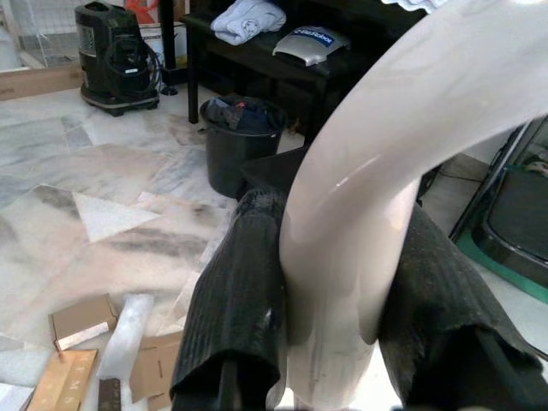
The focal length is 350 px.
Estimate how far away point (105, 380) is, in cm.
66.6
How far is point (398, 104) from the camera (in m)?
0.069
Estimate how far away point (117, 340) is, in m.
0.722
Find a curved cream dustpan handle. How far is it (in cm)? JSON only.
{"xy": [463, 79], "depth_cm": 6.2}
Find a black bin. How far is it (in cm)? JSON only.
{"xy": [229, 147], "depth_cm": 103.6}
